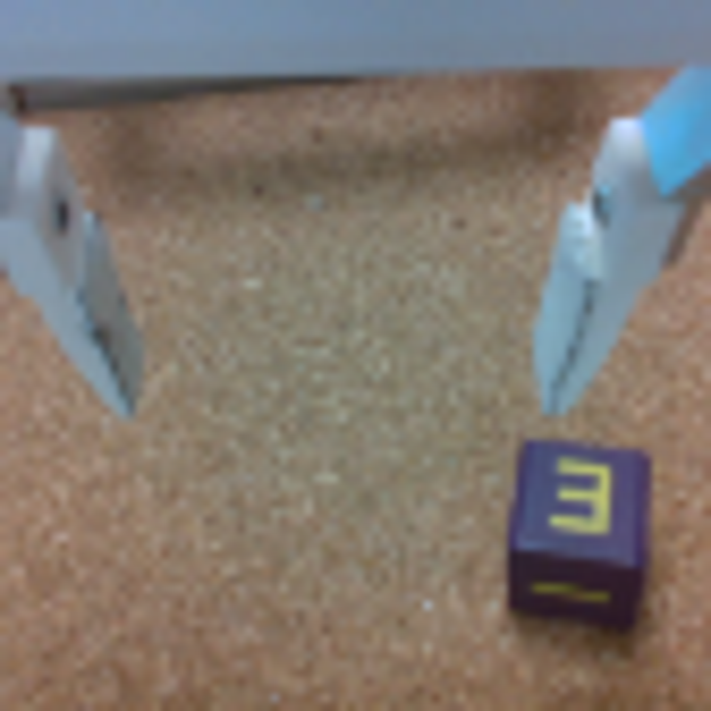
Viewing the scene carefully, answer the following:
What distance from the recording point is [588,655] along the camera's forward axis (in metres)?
0.24

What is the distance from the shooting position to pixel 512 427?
29.6cm

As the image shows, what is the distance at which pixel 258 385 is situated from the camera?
0.32 meters

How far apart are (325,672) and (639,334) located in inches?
6.24

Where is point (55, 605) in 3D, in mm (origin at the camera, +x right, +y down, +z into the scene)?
(-94, 76, 275)

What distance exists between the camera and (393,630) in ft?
0.84

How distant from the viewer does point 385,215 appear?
378 mm

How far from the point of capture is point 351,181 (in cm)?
39.7

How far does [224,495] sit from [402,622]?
75 mm

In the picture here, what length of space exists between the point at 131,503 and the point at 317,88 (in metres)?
0.25

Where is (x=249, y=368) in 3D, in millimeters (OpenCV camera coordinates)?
(-42, 4, 330)

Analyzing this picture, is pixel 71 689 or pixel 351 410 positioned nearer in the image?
pixel 71 689

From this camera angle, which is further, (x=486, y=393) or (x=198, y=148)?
(x=198, y=148)

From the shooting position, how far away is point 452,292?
342 mm

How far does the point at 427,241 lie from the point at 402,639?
0.17 m

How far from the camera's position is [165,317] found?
35.4 centimetres

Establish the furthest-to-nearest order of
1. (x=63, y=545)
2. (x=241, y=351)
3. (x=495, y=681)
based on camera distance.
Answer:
(x=241, y=351), (x=63, y=545), (x=495, y=681)

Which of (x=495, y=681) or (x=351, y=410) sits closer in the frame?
(x=495, y=681)

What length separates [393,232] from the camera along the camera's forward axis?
1.214 feet

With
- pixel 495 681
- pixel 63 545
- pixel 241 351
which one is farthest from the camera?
pixel 241 351

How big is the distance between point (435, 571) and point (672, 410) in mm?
95

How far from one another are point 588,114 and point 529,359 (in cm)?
15.0

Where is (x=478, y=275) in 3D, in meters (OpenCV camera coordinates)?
(0.044, -0.032, 0.346)
